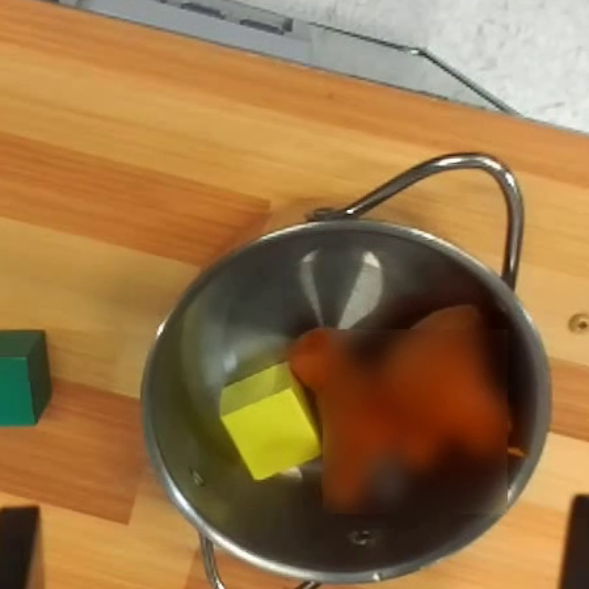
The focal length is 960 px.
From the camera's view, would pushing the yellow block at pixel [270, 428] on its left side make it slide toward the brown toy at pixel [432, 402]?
yes

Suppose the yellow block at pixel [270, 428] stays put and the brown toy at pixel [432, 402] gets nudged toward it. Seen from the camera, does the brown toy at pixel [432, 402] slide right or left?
left

